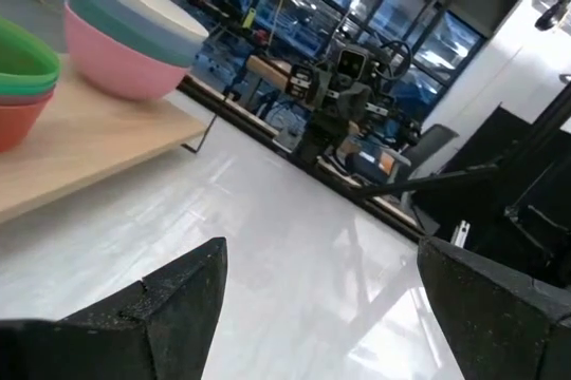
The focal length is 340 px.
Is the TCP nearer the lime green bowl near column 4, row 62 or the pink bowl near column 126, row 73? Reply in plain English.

It's the lime green bowl that's closer.

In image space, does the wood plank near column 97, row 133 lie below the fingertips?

No.

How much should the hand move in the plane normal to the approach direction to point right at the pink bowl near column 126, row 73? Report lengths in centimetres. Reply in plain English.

Shift 20.3 cm left and 5.2 cm up.

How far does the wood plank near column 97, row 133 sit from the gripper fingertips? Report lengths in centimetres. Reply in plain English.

I'd put it at 31.3 cm.

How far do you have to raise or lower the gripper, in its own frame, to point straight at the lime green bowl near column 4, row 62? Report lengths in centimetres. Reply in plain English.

Move 6.1 cm up.

